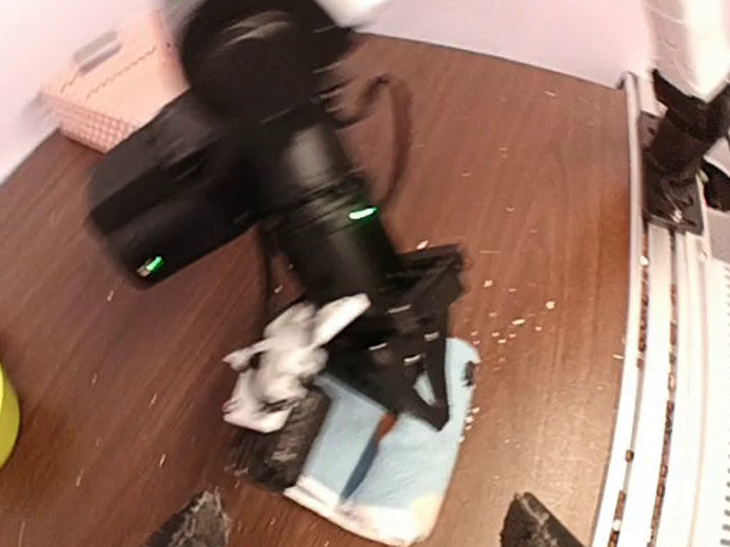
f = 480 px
From the viewpoint of this shot, is the surface at (75, 449) under 500 millimeters away? yes
From the viewpoint of this shot, is the surface at (341, 320) under 95 millimeters away? no
From the viewpoint of this shot, is the surface at (108, 490) under 680 millimeters away? yes
From the viewpoint of this shot, is the surface at (26, 255) under 200 millimeters away? no
From the viewpoint of this shot, is the surface at (223, 333) under 100 millimeters away? no
From the viewpoint of this shot, is the surface at (663, 177) under 600 millimeters away? yes
Depth reading at the surface at (367, 517), in mm? A rough figure will do. 252 millimeters
